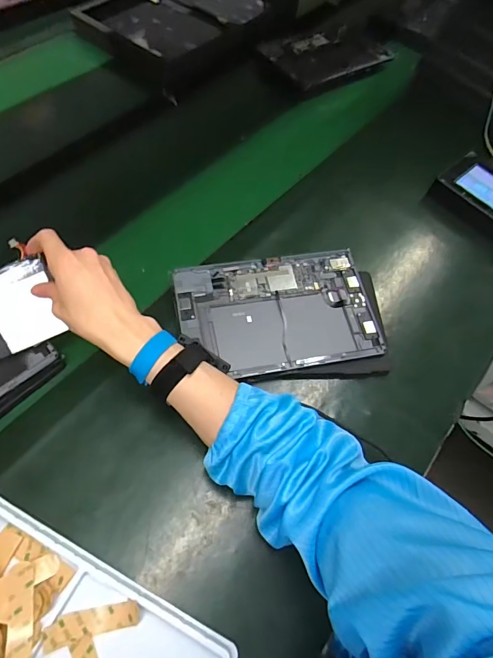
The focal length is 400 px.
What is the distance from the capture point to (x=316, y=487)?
34.4cm

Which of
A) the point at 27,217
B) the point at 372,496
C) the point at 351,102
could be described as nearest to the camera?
the point at 372,496

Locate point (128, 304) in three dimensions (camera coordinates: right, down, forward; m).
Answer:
(-0.121, -0.025, 0.411)

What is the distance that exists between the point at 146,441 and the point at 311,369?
21.5 cm

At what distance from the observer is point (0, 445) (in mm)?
446

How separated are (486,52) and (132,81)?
0.694 m

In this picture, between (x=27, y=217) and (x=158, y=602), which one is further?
(x=27, y=217)

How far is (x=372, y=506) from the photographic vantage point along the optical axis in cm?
30.9

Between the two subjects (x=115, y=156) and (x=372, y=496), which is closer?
(x=372, y=496)

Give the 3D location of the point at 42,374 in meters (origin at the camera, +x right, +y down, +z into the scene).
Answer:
(-0.241, 0.054, 0.474)

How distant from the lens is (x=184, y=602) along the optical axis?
15.19 inches

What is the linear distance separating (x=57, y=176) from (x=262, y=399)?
0.521 metres

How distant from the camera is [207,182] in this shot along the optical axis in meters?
0.623

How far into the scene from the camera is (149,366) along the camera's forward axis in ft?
1.265

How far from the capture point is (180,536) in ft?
1.358

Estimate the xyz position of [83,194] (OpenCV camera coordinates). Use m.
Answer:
(-0.261, -0.215, 0.643)

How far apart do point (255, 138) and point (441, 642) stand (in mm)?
727

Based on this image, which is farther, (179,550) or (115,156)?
(115,156)

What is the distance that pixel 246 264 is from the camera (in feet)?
1.858

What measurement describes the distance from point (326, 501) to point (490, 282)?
1.821 feet

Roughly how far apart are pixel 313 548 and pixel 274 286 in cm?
33.0

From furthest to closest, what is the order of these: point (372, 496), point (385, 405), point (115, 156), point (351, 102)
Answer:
point (351, 102), point (115, 156), point (385, 405), point (372, 496)

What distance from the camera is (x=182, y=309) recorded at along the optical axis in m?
0.522
